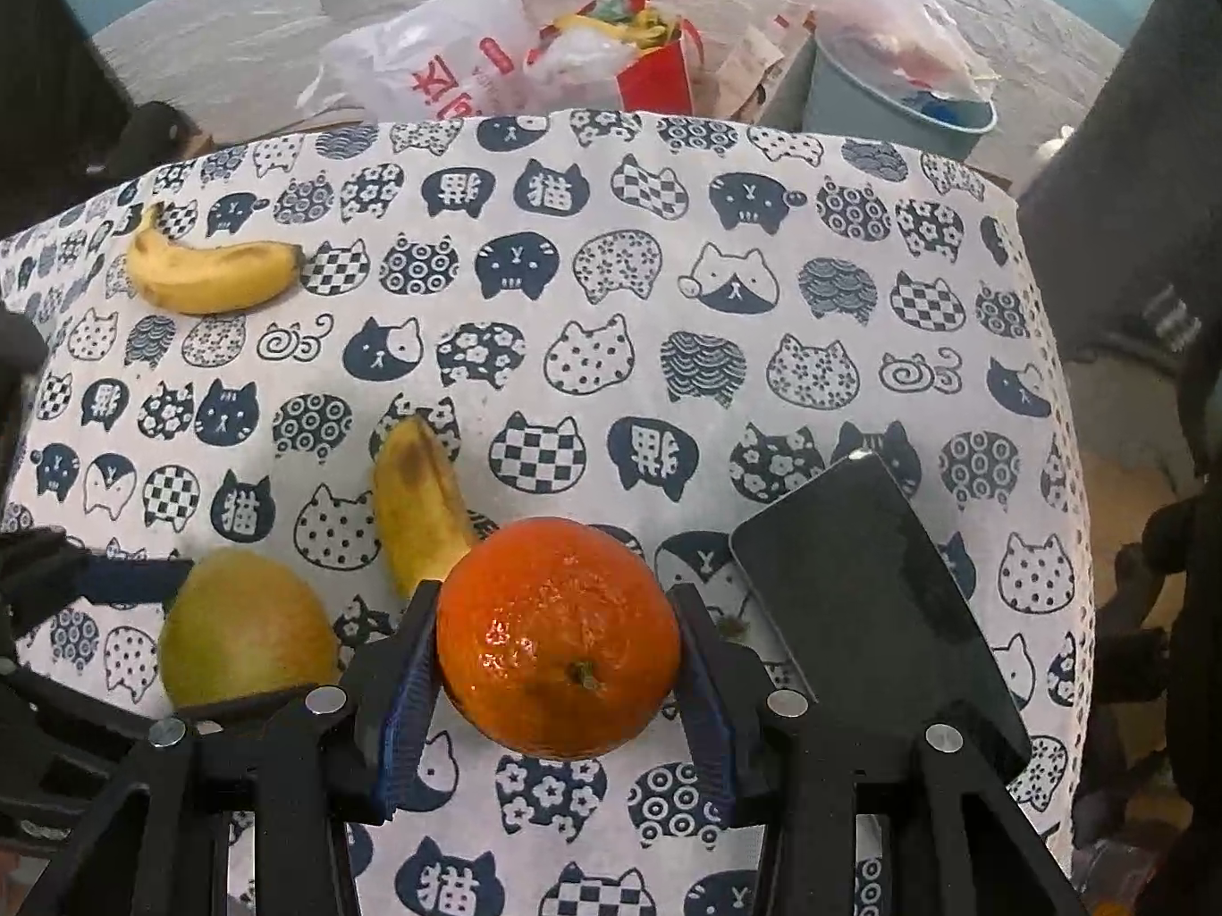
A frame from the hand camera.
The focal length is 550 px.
The orange: how wide (cm)? No need to be exact. Say it as you would aloud.
=> Four centimetres.
Which has the larger distance to the camera, the grey bin or the black phone?
=> The grey bin.
Which is the far one, the red bag or the orange?
=> The red bag.
I'm wondering how far the grey bin located at x=892, y=88 is from the black phone located at x=878, y=598. I need it in cm. No need to be exact. Say it as you would aloud.
=> Fifty-five centimetres.
